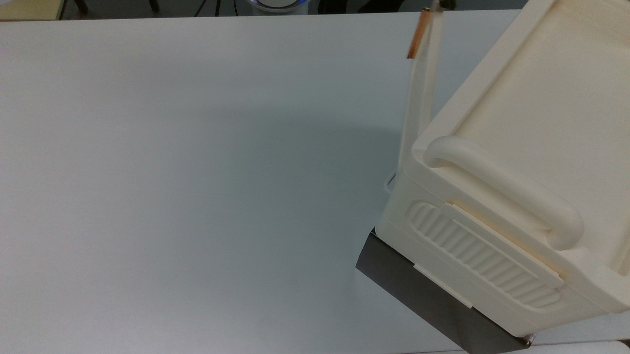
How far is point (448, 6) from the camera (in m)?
0.567
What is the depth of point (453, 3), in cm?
56.5
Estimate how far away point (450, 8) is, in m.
0.576
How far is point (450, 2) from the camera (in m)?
0.566
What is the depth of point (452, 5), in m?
0.569
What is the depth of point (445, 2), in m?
0.565
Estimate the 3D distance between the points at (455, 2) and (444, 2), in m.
0.013
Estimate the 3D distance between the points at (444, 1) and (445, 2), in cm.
0.2
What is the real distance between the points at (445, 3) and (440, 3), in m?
0.008
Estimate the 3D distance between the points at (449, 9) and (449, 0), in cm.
1.7
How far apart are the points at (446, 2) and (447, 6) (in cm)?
0.6
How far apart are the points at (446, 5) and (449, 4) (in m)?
0.004
